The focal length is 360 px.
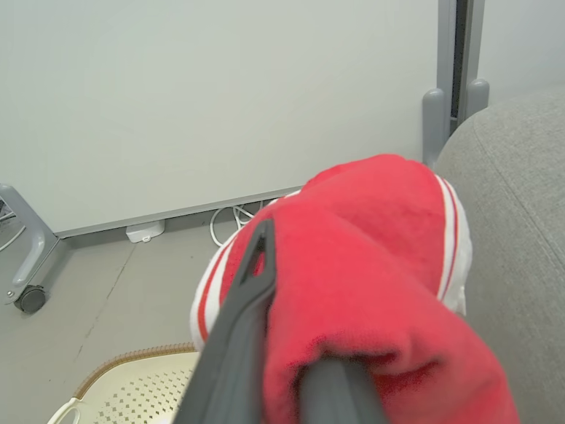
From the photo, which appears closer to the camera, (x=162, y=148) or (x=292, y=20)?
(x=292, y=20)

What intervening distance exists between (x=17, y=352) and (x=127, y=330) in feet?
0.846

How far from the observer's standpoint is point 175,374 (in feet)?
1.621

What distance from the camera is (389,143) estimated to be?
2.396 feet

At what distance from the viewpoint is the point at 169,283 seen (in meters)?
0.781

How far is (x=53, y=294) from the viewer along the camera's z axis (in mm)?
845

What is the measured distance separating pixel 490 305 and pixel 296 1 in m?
0.521

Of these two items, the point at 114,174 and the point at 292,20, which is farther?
the point at 114,174

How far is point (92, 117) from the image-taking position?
0.696 m

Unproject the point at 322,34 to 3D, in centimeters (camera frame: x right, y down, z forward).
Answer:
(6.6, -30.0, 59.7)

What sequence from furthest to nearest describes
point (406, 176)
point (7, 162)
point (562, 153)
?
point (7, 162) > point (562, 153) > point (406, 176)

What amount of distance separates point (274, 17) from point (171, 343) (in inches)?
23.77

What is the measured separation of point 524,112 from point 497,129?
0.106 feet

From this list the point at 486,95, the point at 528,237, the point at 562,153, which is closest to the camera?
the point at 528,237

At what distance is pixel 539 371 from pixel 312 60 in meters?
0.559

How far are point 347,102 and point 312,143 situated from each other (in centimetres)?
10.9

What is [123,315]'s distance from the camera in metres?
0.740

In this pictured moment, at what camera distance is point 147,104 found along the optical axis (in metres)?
0.679

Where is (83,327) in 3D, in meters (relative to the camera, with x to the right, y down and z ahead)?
(-0.421, 0.244, 0.742)

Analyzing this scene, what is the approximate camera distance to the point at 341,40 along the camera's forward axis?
60.3cm

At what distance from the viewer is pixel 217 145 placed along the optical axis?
2.412 ft

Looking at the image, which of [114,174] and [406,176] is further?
[114,174]

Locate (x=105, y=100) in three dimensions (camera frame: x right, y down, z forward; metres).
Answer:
(-0.337, -0.213, 0.672)
